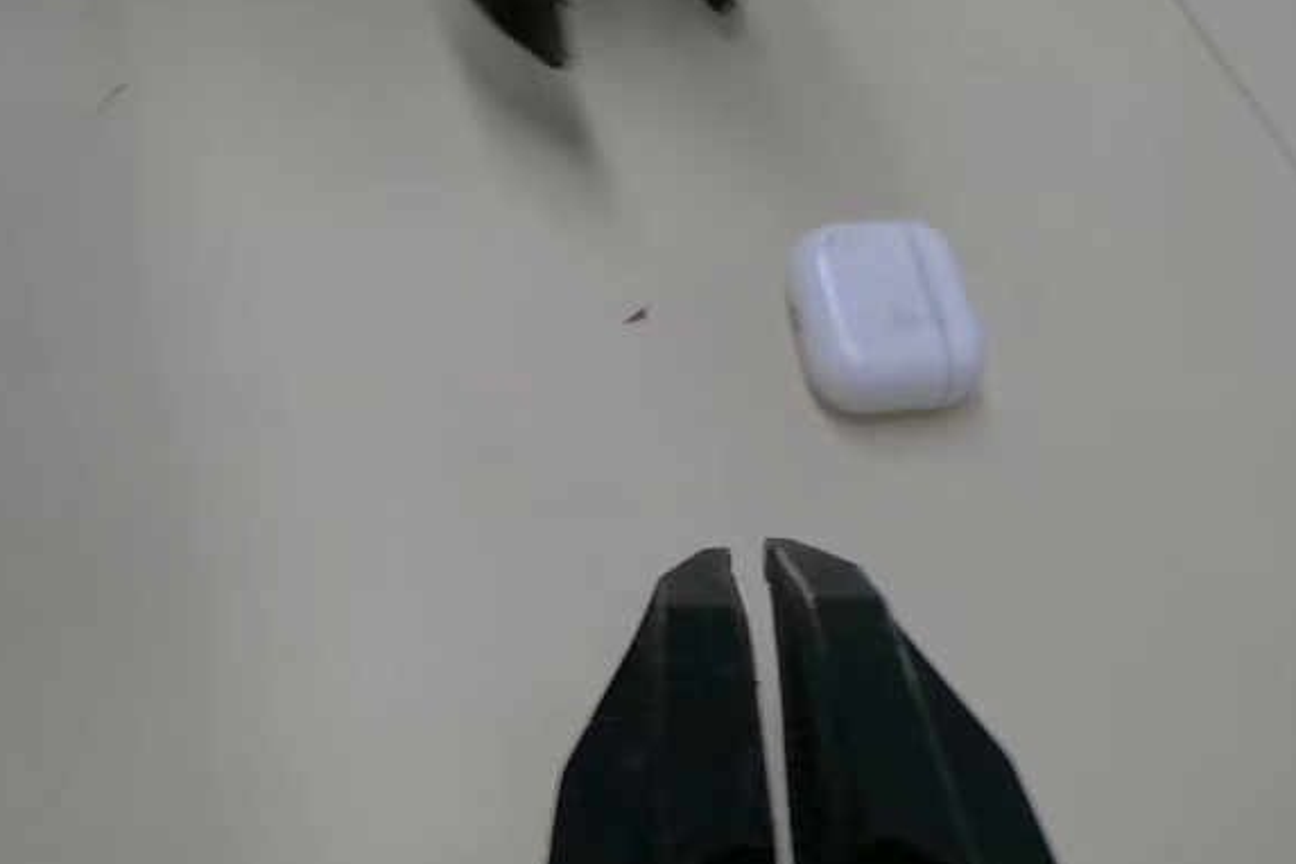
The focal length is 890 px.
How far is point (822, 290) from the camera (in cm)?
20.9
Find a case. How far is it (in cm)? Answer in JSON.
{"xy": [880, 315], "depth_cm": 20.6}
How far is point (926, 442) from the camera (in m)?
0.215
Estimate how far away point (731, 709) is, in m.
0.069
